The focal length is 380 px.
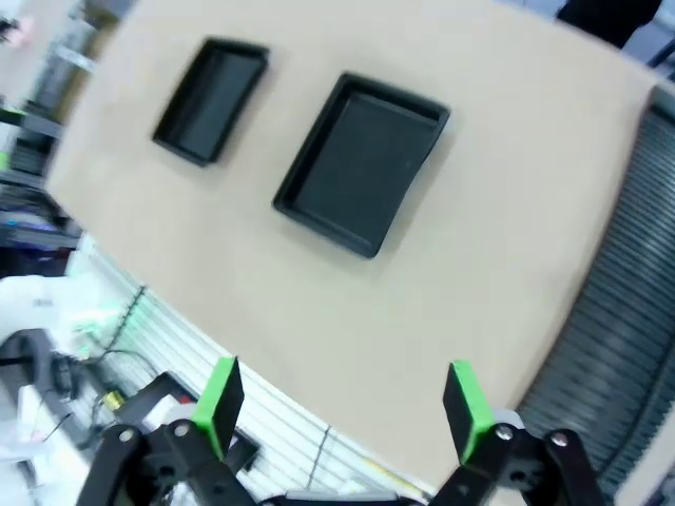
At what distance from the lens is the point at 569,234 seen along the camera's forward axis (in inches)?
13.91

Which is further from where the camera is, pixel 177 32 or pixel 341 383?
pixel 177 32

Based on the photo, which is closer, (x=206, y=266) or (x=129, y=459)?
(x=129, y=459)

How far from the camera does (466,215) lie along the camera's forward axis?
1.284 feet

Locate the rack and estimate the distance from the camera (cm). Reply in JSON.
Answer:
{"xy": [622, 349], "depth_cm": 30.6}

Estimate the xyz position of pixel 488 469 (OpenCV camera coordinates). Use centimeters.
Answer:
(3.8, 5.1, 7.9)

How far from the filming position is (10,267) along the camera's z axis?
1.781 meters

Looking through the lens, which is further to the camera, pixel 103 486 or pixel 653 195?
pixel 653 195

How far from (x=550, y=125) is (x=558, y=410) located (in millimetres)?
313

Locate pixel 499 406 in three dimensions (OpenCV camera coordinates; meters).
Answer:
(0.178, 0.156, 0.367)

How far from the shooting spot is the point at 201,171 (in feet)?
1.658

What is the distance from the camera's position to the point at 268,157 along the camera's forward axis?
1.549ft

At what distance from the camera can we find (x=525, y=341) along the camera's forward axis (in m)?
0.363

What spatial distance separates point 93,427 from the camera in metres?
0.747

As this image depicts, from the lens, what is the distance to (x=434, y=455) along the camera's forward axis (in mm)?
385

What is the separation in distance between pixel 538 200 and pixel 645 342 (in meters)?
0.198

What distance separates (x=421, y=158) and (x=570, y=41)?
0.889 feet

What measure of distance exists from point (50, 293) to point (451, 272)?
0.760 m
